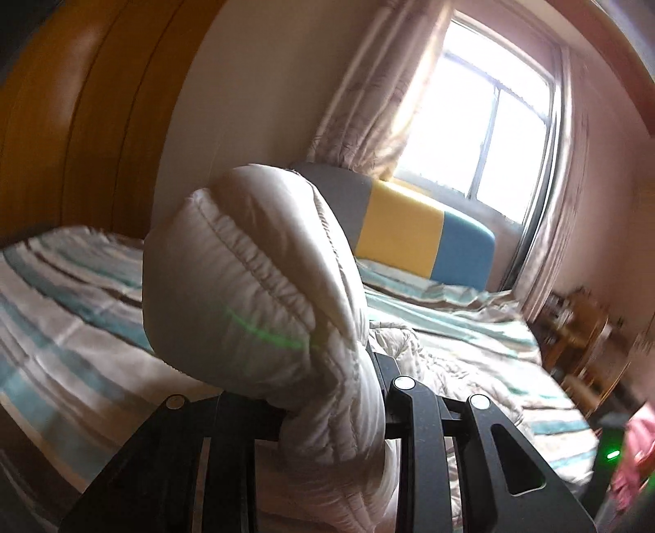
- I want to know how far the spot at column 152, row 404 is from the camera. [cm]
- 20.6 centimeters
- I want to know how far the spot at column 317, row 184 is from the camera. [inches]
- 42.0 inches
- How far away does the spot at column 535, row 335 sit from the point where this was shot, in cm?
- 129.1 centimeters
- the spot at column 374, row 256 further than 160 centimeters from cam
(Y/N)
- N
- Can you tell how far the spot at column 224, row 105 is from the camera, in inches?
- 46.4 inches
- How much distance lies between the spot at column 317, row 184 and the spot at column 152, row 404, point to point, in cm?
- 102.9 centimeters
